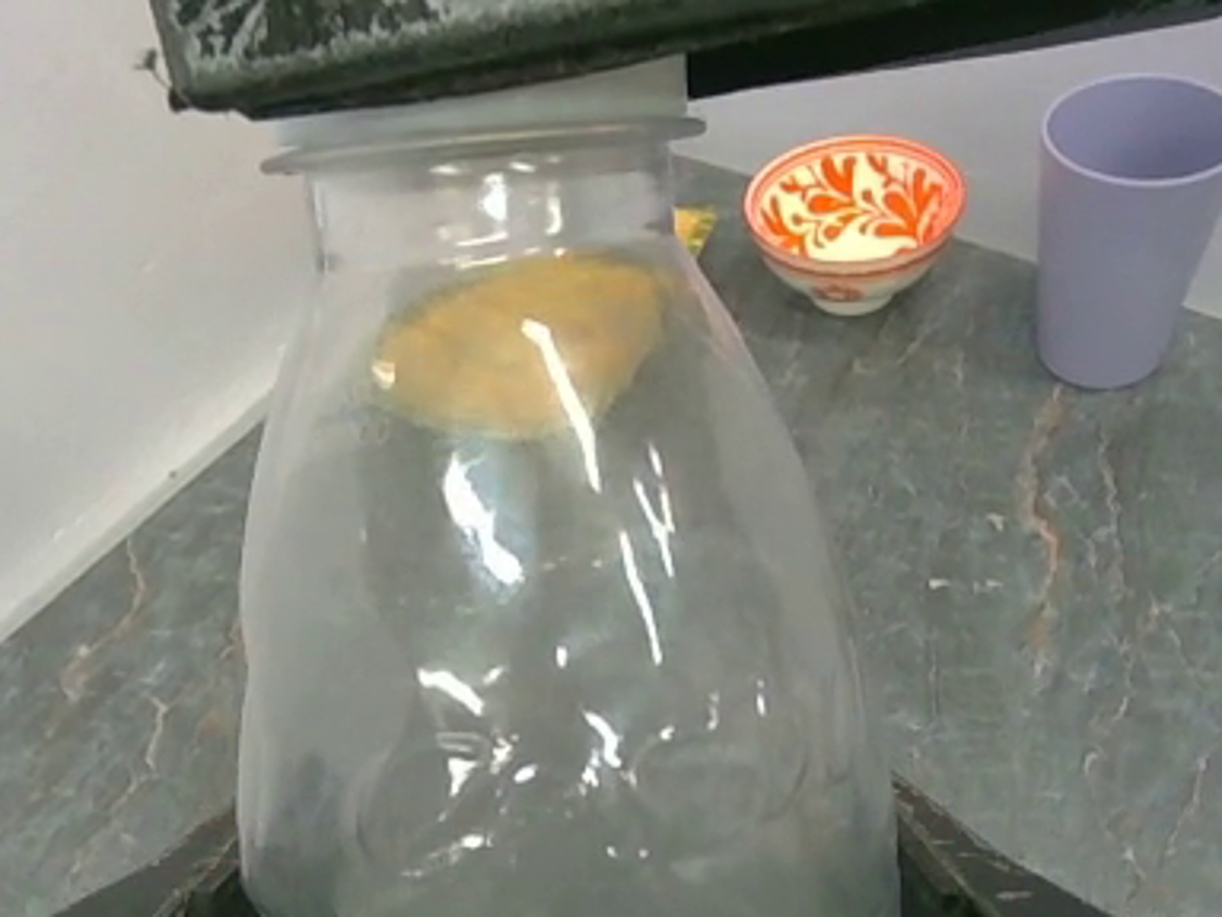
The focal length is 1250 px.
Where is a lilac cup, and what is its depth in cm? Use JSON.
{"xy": [1147, 151], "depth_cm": 57.6}
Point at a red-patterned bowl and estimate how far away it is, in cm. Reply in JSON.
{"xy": [851, 214], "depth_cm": 70.3}
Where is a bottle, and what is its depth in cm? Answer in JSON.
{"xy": [568, 835], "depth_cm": 8.7}
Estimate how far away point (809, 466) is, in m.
0.626
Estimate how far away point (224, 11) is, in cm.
7.4
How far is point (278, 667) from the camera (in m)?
0.097
